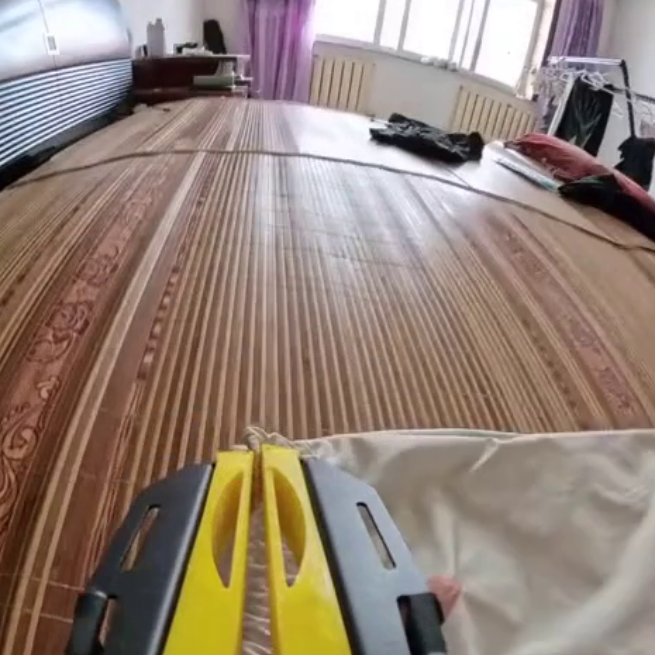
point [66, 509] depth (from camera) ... 0.222 m
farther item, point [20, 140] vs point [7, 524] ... Point [20, 140]
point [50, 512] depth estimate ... 0.217 m
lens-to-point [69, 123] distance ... 1.254 m
